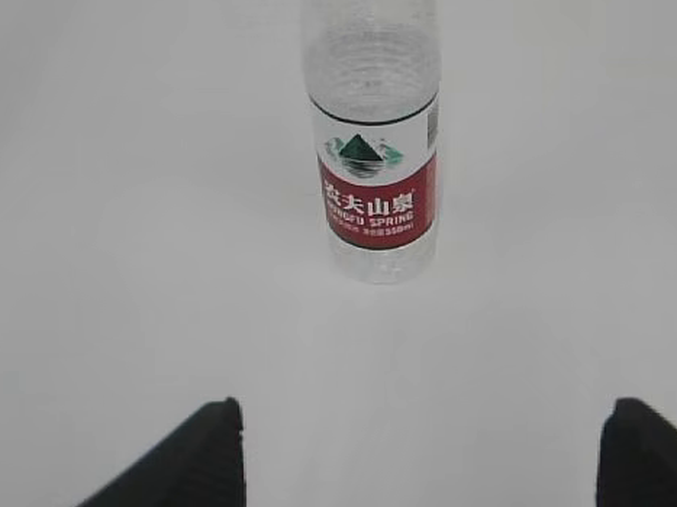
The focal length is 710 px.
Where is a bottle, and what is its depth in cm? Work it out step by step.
Location: (374, 119)
Edge pixels: (313, 118), (438, 118)
Size in pixels = 438 - 313 = 125 px
Physical size: about 5.9 cm
Depth = focal length * physical size / size in pixels = 710 * 5.9 / 125 = 33.5 cm
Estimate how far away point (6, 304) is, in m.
0.403
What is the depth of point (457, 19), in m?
0.583
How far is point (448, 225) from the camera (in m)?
0.445
